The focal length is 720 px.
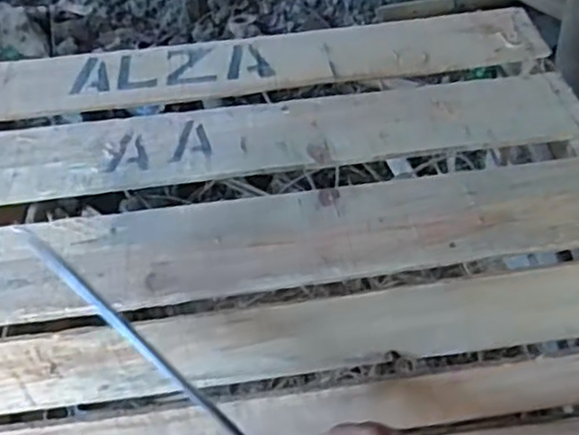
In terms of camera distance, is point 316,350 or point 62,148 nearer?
point 316,350

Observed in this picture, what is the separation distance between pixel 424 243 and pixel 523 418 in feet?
1.00

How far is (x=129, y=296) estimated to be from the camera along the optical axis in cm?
52.7

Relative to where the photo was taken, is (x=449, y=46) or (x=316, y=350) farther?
(x=449, y=46)

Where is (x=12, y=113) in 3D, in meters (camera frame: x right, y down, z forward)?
(-0.269, -0.101, 0.690)

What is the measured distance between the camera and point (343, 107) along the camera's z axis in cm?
65.0

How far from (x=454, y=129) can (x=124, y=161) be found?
291 millimetres

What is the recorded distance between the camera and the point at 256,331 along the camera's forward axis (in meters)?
0.55

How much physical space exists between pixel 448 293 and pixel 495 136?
0.17m

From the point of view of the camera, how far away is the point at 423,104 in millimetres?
643

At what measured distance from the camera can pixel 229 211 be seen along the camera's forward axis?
572mm

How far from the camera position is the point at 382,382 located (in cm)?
61.8

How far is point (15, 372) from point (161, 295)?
0.13 meters

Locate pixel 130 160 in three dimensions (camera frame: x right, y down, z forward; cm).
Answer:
(-13.9, -5.0, 62.4)

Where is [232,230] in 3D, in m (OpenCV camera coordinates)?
(-0.045, 0.009, 0.561)

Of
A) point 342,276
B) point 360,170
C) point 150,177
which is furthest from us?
point 360,170

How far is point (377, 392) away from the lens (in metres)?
0.62

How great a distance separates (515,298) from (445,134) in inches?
6.18

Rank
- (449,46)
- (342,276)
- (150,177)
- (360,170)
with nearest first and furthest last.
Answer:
(342,276)
(150,177)
(449,46)
(360,170)

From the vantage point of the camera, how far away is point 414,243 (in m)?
0.54

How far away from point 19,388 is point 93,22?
1.05 metres

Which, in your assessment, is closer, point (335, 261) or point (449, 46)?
point (335, 261)

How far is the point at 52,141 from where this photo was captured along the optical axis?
64.9 centimetres
